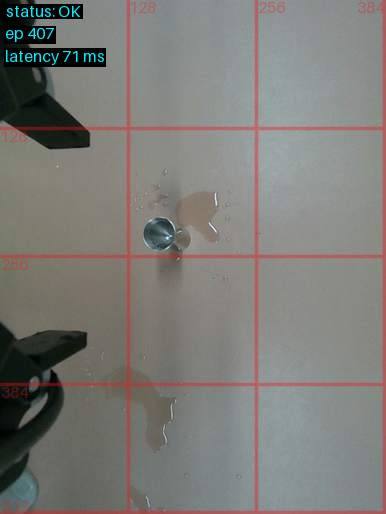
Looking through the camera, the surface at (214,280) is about five hundred forty-four millimetres away.
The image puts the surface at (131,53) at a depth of five hundred seventy-three millimetres.
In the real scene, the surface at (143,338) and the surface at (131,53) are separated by five hundred twenty-nine millimetres, point to point.
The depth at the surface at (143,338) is five hundred seventy-two millimetres.
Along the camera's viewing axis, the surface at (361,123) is four hundred ninety-five millimetres out.
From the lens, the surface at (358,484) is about four hundred ninety-nine millimetres away.
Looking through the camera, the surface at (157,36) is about five hundred sixty-three millimetres away.
